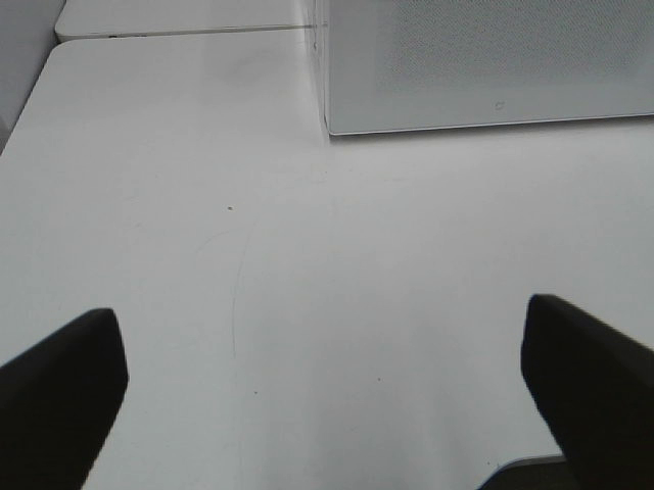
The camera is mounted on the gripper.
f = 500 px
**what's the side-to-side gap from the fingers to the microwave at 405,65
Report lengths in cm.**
Something like 8.2 cm right.

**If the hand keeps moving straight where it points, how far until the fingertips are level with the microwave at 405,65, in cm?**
About 40.0 cm along the axis.

